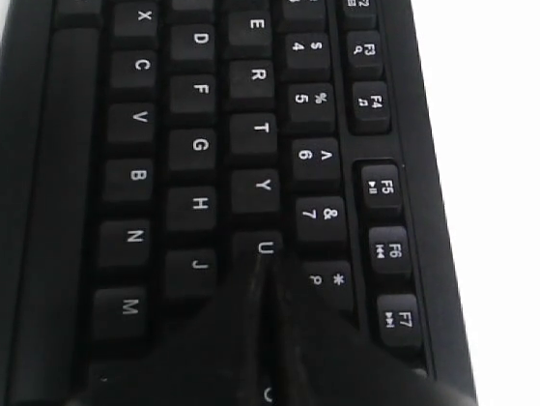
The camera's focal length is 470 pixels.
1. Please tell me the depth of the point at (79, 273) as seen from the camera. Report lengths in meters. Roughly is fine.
0.13m from the camera.
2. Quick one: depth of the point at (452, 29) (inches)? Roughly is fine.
Approximately 7in.
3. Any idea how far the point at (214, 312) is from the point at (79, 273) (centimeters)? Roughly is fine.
It comes to 7cm.
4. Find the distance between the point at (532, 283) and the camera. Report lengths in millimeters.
It's about 165mm away.
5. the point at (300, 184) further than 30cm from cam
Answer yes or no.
No.
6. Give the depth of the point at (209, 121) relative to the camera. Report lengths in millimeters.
About 150mm from the camera.
